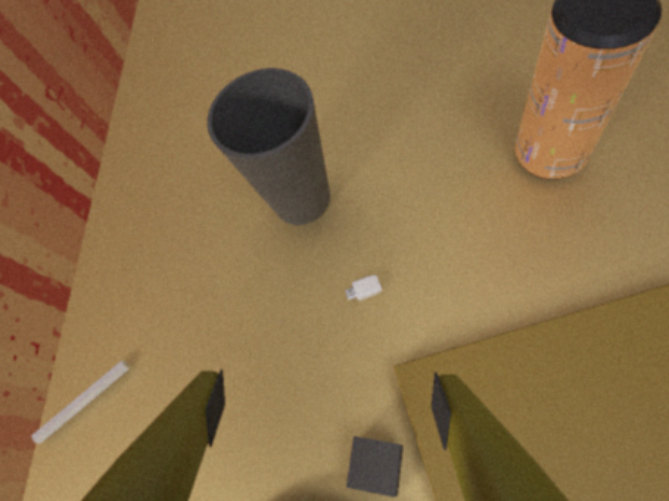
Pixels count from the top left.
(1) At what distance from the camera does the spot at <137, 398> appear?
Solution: 35.7 centimeters.
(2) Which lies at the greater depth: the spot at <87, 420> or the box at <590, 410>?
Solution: The spot at <87, 420>.
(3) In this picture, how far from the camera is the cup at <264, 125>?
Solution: 35.3 centimeters.
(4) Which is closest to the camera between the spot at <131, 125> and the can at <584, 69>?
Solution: The can at <584, 69>.
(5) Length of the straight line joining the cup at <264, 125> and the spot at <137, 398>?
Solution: 22.3 centimeters.
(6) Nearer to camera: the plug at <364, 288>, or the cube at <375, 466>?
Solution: The cube.
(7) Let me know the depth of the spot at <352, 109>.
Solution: 42.9 centimeters.
